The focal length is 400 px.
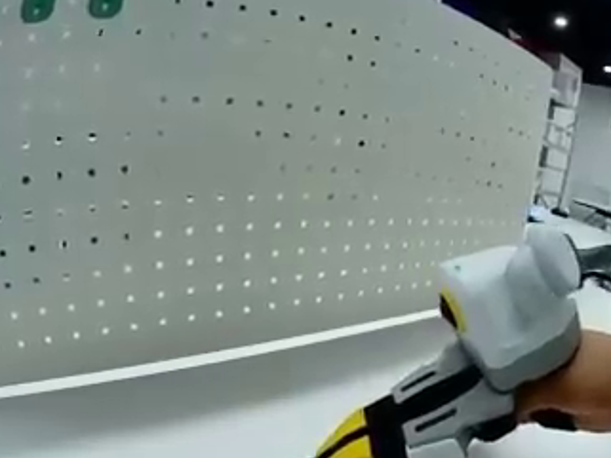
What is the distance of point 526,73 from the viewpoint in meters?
0.45

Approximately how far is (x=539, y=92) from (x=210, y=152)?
44.9 cm

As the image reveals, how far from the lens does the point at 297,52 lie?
312 mm

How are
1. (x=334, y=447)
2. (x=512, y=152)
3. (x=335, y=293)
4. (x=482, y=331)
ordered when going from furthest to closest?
(x=512, y=152) > (x=335, y=293) > (x=334, y=447) > (x=482, y=331)

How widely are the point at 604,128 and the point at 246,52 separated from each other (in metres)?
5.65

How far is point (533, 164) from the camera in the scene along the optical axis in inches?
19.89

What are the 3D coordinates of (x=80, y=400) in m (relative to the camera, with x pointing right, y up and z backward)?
(-0.191, -0.131, -0.274)

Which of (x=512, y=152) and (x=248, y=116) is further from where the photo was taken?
(x=512, y=152)

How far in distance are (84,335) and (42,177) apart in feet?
0.43

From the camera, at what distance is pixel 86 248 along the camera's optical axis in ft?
0.90

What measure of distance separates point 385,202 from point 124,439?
31.8 centimetres

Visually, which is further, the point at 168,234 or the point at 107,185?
the point at 168,234

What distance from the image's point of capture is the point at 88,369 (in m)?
0.29

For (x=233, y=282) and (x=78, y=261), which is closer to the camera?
(x=78, y=261)

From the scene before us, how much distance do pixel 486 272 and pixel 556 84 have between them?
5126mm

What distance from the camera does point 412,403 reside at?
0.23m

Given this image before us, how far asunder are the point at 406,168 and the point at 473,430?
0.904 ft

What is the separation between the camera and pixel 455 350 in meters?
0.24

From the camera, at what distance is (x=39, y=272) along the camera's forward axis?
0.847ft

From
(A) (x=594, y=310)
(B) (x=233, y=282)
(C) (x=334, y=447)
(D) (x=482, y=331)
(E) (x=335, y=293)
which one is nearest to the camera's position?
(D) (x=482, y=331)

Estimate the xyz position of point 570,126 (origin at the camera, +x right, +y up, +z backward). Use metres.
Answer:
(3.076, 1.384, -3.964)

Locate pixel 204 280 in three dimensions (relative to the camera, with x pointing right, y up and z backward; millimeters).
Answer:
(-85, -41, -329)

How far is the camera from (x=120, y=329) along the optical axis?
303 millimetres
